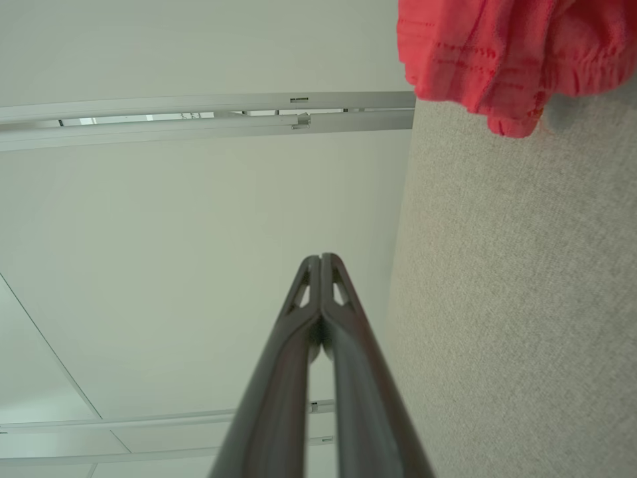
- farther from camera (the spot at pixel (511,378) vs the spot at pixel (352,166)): The spot at pixel (352,166).
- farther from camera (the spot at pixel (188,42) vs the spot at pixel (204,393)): The spot at pixel (204,393).
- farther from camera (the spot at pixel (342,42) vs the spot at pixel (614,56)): The spot at pixel (342,42).
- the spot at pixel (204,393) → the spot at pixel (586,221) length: 115.7 cm.
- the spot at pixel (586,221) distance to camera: 15.3 cm.
